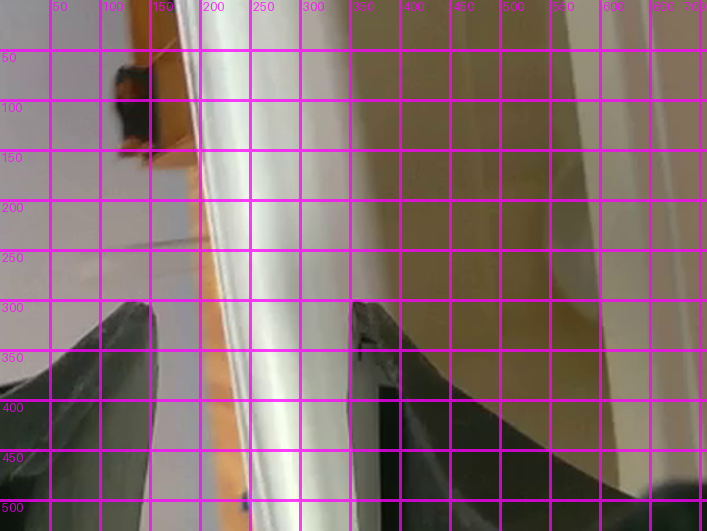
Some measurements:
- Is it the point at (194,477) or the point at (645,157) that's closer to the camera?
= point at (645,157)
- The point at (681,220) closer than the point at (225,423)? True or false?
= true
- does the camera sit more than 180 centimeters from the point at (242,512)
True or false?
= false
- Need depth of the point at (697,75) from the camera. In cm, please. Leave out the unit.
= 19.3
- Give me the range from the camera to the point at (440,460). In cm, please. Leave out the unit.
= 8.4
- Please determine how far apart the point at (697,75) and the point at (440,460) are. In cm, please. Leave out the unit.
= 13.8
